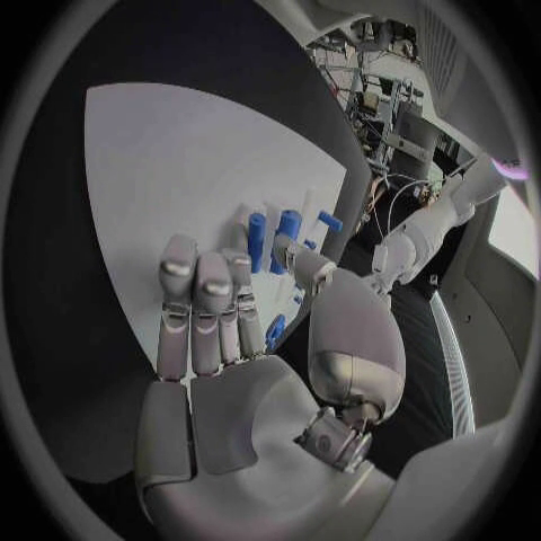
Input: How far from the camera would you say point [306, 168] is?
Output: 17.1 cm
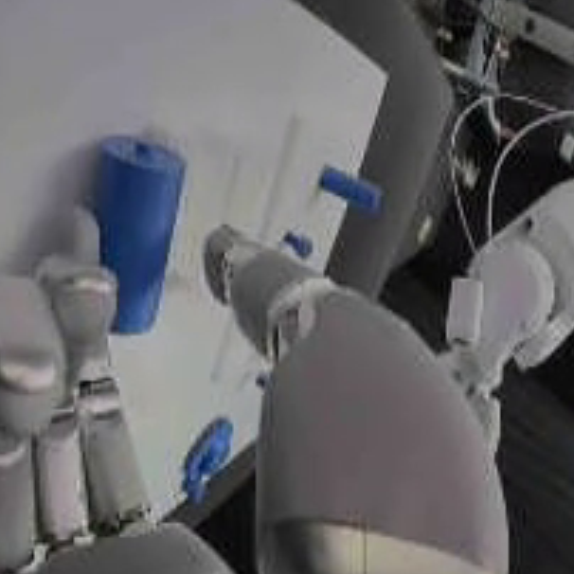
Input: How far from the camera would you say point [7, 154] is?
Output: 9.7 cm
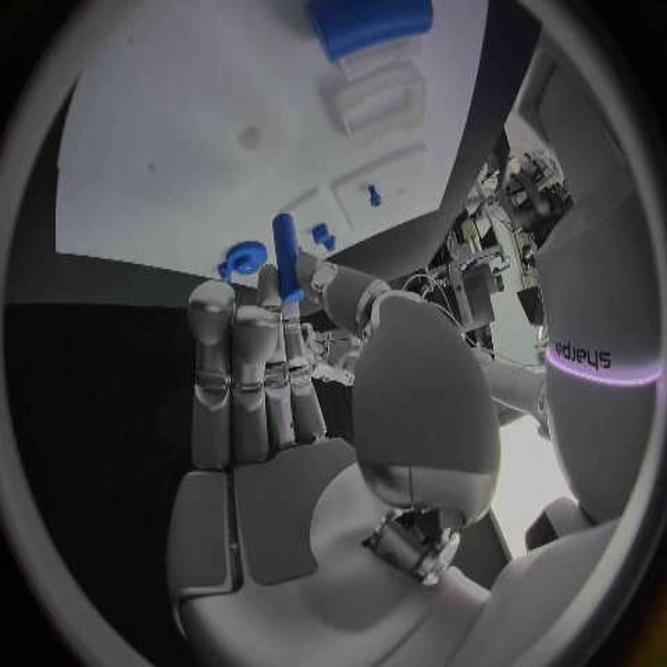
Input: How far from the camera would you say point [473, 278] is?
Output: 109.1 cm
